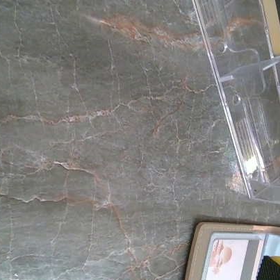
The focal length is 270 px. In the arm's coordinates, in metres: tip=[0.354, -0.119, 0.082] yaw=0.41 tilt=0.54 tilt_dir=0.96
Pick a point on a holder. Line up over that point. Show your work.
Holder: pixel (257, 104)
Spot straight below the gripper: (68, 209)
Gap right in the picture ≈ 0.144 m
Gap up in the picture ≈ 0.061 m
Picture right, in the arm's axes = (cos(yaw), sin(yaw)) = (cos(0.41), sin(0.41)) = (0.917, 0.399)
Picture up, in the arm's axes = (-sin(yaw), cos(yaw)) = (-0.399, 0.917)
Move = gap right × picture right + gap up × picture up = 0.144 × (0.917, 0.399) + 0.061 × (-0.399, 0.917) = (0.108, 0.113) m
Goal = tip + move = (0.354, -0.119) + (0.108, 0.113) = (0.462, -0.006) m
Distance to move = √(0.108² + 0.113²) = 0.156 m
Lined up before the move (within 0.02 m)? 0.156 ≥ 0.02, so no
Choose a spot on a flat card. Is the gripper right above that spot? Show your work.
Flat card: pixel (229, 279)
Spot straight below the gripper: (68, 209)
Gap right in the picture ≈ 0.119 m
Gap up in the picture ≈ -0.072 m
Picture right, in the arm's axes = (cos(yaw), sin(yaw)) = (cos(0.41), sin(0.41)) = (0.917, 0.399)
Picture up, in the arm's axes = (-sin(yaw), cos(yaw)) = (-0.399, 0.917)
Move = gap right × picture right + gap up × picture up = 0.119 × (0.917, 0.399) + (-0.072) × (-0.399, 0.917) = (0.138, -0.019) m
Goal = tip + move = (0.354, -0.119) + (0.138, -0.019) = (0.492, -0.138) m
Distance to move = √(0.138² + (-0.019)²) = 0.139 m
Lined up (within 0.02 m)? 0.139 ≥ 0.02, so no
